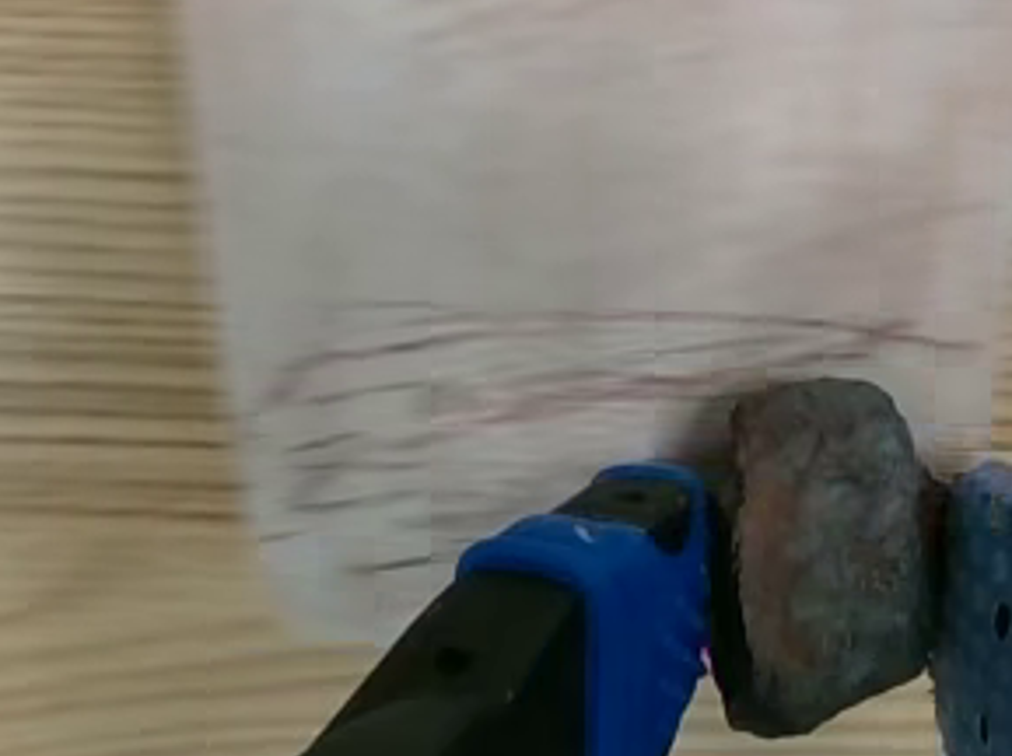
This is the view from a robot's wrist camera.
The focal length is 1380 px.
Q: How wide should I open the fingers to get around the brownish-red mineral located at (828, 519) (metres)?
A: ~0.022 m
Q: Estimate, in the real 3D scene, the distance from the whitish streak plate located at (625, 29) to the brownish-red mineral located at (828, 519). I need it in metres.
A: ~0.053 m
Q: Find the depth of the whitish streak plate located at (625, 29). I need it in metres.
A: ~0.106 m
